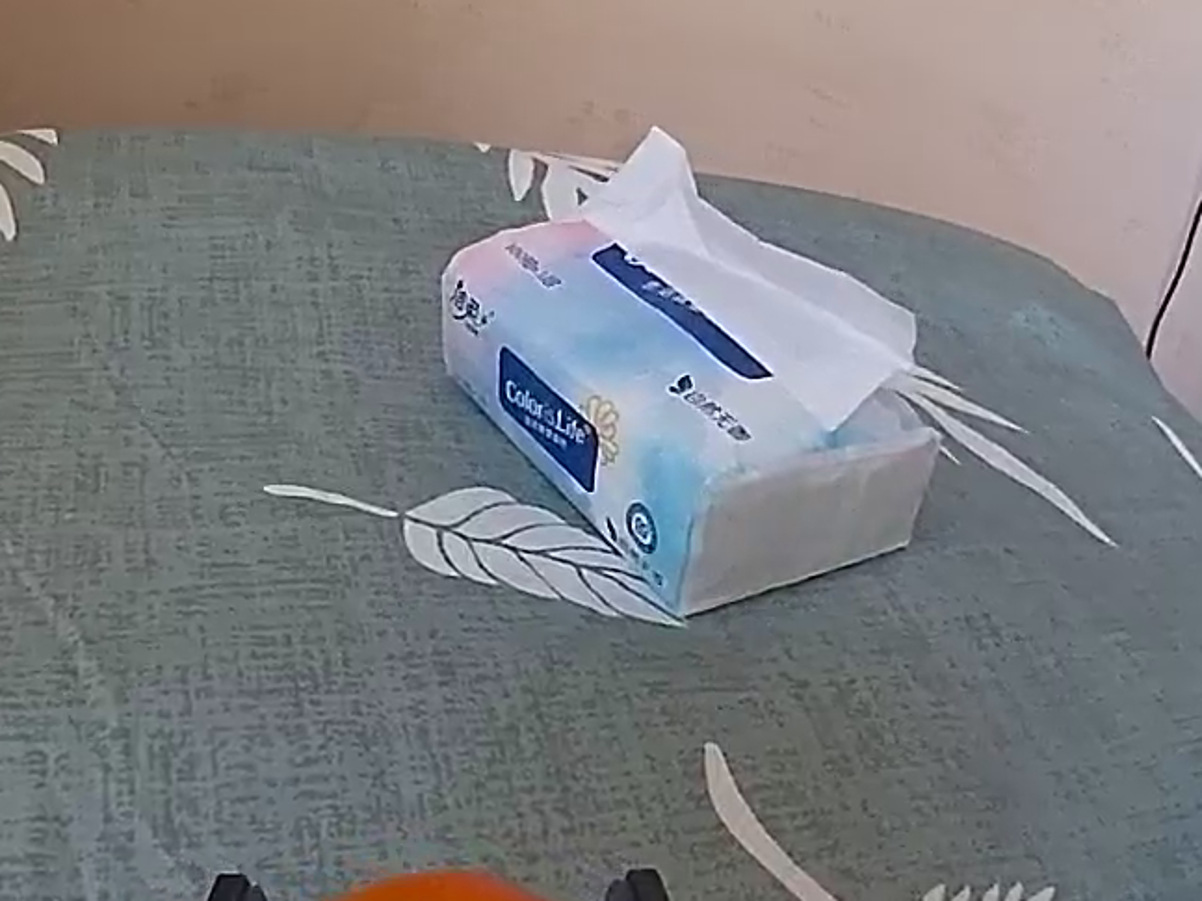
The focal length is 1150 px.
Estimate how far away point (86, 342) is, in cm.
33.3
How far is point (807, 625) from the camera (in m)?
0.282
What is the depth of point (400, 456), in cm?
31.7
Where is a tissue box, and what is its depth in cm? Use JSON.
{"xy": [638, 405], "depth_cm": 27.3}
